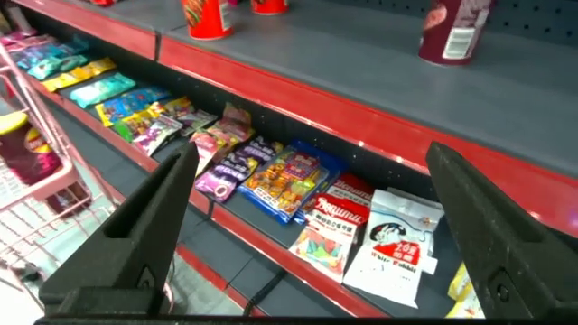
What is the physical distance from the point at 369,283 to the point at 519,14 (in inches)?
19.81

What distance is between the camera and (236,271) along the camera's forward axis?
1017 millimetres

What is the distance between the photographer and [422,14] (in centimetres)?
48.7

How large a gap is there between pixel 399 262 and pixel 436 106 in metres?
0.39

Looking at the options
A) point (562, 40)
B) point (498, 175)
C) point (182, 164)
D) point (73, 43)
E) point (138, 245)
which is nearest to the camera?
point (138, 245)

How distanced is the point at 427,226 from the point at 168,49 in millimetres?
575

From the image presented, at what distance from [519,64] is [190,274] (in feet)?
3.75

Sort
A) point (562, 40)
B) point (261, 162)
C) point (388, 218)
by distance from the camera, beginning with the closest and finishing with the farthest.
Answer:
point (562, 40) → point (388, 218) → point (261, 162)

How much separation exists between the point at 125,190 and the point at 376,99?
127.4 cm

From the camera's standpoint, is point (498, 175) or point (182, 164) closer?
point (182, 164)

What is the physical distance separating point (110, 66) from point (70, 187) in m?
0.89

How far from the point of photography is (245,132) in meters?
0.92

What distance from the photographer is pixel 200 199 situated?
2.468 ft

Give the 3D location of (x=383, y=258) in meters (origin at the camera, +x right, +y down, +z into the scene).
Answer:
(0.186, 0.189, 0.586)

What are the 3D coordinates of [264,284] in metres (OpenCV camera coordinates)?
(-0.084, 0.403, 0.981)

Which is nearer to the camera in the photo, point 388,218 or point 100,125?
point 388,218

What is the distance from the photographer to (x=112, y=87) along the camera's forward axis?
3.636 feet

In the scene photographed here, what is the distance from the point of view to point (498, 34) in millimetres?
440

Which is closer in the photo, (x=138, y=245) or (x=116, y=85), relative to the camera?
(x=138, y=245)

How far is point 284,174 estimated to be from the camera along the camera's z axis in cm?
75.1

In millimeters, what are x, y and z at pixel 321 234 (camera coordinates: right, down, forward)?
(67, 151, 631)

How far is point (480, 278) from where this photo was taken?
91 mm

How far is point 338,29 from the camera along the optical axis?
458mm
